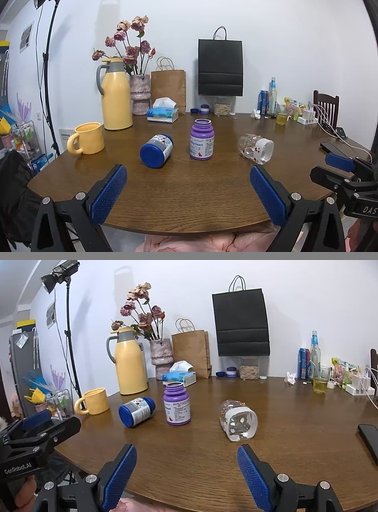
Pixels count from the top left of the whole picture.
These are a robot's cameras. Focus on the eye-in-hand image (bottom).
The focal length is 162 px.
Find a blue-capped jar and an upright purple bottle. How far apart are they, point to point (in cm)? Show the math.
Blue-capped jar: pixel (136, 411), depth ≈ 40.4 cm
Upright purple bottle: pixel (176, 403), depth ≈ 38.1 cm
Offset across the image ≈ 10.8 cm
Depth offset = 40.4 − 38.1 = 2.3 cm
Total distance = √(offset across the image² + depth offset²) = √(10.8² + 2.3²) = 11.0 cm
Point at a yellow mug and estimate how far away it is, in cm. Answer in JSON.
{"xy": [93, 401], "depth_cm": 51.4}
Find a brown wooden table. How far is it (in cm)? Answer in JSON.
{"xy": [203, 460], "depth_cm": 27.5}
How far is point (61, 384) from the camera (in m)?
1.634
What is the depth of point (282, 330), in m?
0.685
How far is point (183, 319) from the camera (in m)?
0.866
